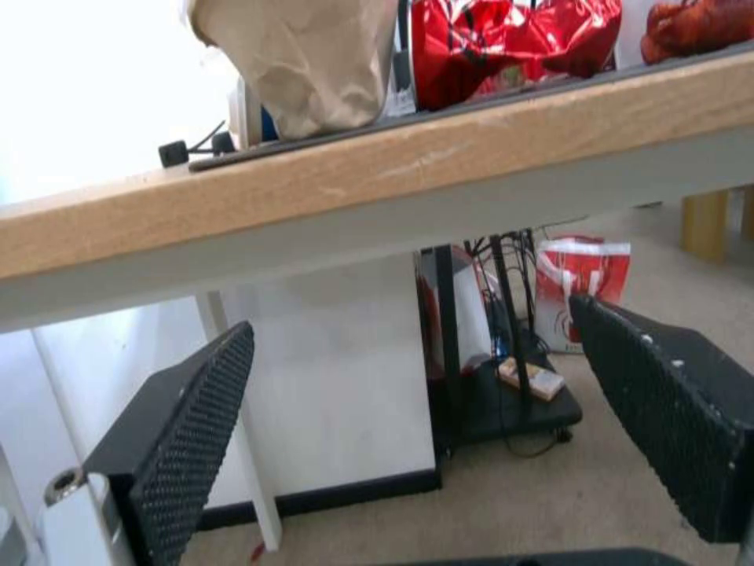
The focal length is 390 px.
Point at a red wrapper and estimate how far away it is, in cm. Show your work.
Position in the image: (464, 40)
Opposite edges: (411, 54), (609, 54)
Span in the image = 609 − 411 = 198 px
Actual span ≈ 12.2 cm
Depth = focal length × actual span ÷ span in the image = 390 × 12.2 ÷ 198 = 24.0 cm
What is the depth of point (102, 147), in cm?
79.3
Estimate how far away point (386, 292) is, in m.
0.879
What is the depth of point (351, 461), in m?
0.996
